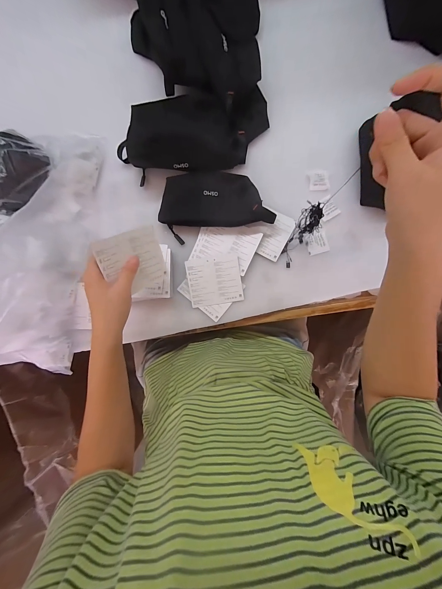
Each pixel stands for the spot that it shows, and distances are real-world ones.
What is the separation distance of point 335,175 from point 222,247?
27.0 centimetres

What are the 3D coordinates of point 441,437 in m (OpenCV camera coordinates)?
(0.216, 0.140, 0.221)

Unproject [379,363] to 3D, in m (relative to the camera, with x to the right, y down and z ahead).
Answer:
(0.202, 0.089, 0.287)

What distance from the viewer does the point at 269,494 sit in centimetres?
20.1

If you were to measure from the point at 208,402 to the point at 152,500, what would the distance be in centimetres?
11.2

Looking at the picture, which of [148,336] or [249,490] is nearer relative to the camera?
[249,490]

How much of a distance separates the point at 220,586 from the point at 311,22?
829 millimetres

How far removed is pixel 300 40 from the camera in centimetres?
45.6

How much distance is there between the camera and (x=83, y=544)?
20.2cm

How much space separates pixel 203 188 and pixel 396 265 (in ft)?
1.075

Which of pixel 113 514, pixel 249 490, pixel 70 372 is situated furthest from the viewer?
pixel 70 372

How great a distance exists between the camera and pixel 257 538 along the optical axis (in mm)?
177

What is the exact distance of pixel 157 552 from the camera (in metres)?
0.170

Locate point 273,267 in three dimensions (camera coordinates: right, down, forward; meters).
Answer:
(0.102, -0.052, 0.438)

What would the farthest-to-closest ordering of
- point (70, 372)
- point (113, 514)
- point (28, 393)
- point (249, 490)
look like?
1. point (28, 393)
2. point (70, 372)
3. point (113, 514)
4. point (249, 490)

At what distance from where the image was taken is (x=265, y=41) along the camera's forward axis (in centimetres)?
45.4

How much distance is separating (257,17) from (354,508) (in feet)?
2.507

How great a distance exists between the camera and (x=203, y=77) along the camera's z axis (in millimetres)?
411

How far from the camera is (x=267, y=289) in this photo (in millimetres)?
436

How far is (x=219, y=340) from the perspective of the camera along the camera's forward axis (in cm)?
44.8

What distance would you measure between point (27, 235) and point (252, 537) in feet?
1.548

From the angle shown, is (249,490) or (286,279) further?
(286,279)
